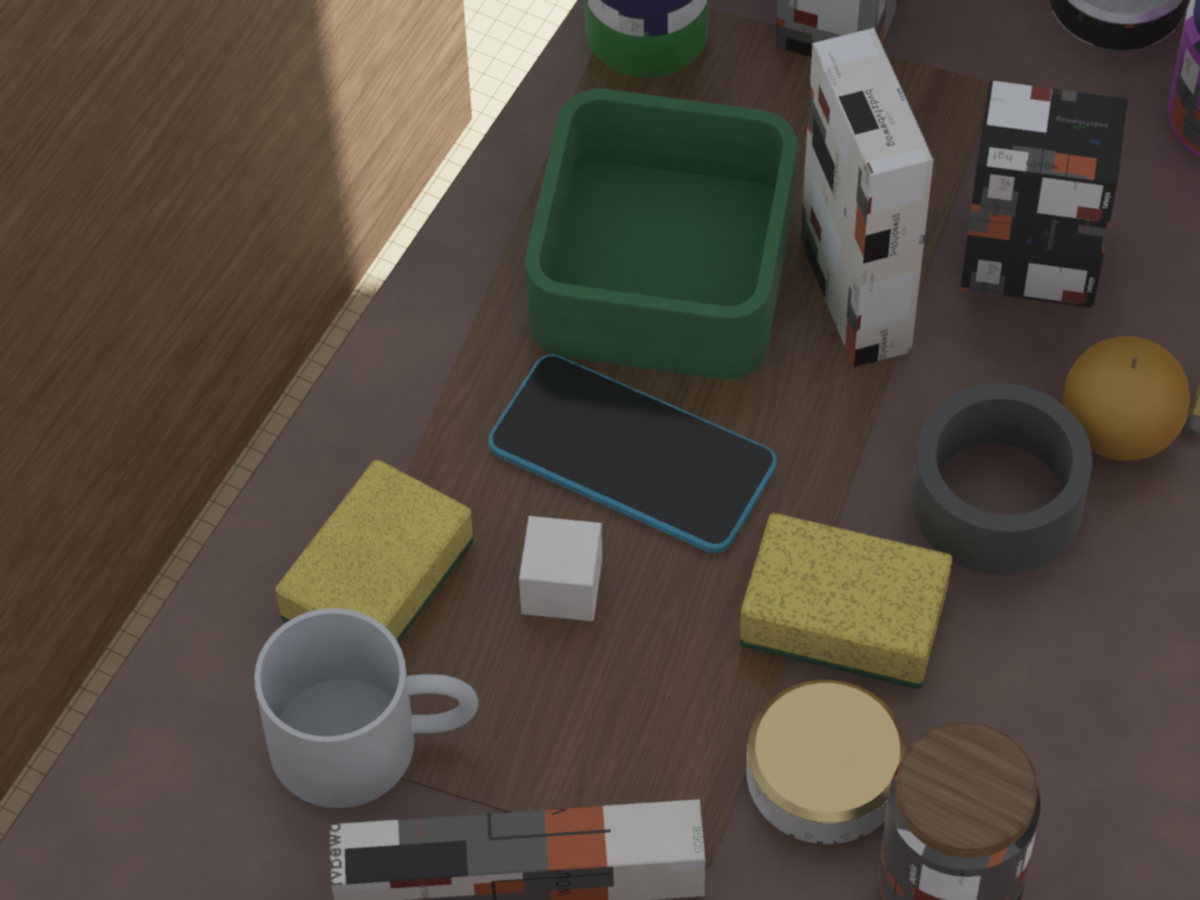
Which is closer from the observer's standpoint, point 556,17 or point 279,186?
point 279,186

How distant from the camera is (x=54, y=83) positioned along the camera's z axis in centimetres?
225.2

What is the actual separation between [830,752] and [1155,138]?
0.484 m

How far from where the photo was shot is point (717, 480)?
194.6 cm

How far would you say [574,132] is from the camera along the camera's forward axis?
2.032m

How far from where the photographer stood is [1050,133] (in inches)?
75.96

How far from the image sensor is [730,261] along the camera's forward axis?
203.2 centimetres

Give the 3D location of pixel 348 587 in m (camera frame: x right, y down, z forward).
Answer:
(-0.138, 0.075, 1.881)

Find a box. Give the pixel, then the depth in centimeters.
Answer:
[864, 196], 186.1 centimeters

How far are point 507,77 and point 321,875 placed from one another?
4.361 feet

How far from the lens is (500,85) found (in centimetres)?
303.1

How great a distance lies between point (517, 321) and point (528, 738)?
0.274 meters

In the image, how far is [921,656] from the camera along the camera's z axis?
1.851 metres

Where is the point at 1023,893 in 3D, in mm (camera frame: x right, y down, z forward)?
(224, 235, 1819)

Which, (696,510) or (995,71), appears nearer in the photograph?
(696,510)

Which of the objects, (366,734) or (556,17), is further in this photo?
(556,17)

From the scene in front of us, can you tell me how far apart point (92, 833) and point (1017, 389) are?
1.863ft

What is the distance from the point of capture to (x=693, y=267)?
2.030 m
